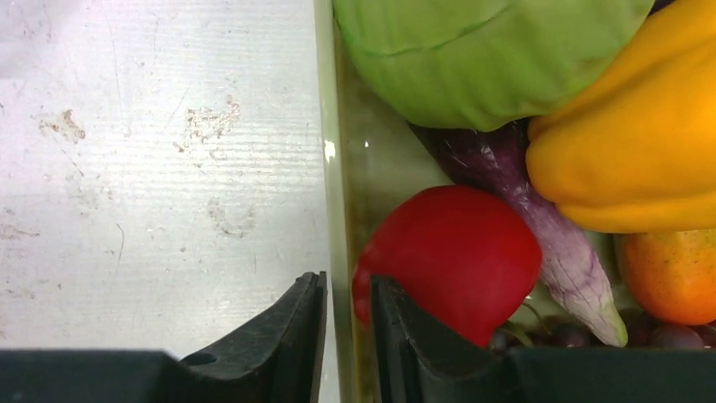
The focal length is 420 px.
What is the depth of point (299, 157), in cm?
21.5
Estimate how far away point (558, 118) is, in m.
0.150
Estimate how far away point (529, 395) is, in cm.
3.2
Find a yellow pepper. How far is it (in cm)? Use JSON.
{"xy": [646, 158], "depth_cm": 12.8}
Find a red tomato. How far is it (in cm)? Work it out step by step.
Pixel: (453, 244)
Opposite edges: (367, 245), (536, 279)
Size in the image = sqrt((536 - 367)**2 + (279 - 245)**2) = 172 px
Real size ~ 6.5 cm
Depth = focal length * real size / size in the image = 420 * 6.5 / 172 = 15.9 cm
